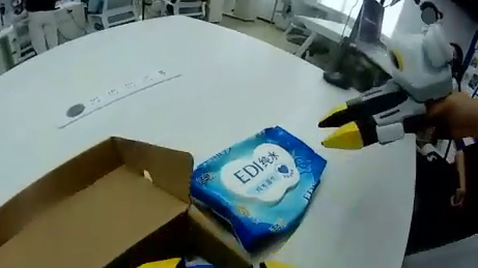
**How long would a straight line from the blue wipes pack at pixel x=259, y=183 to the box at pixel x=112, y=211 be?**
15.7 cm

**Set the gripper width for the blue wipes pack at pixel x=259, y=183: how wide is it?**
12.1 cm

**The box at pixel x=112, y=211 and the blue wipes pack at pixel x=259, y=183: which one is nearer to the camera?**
The box

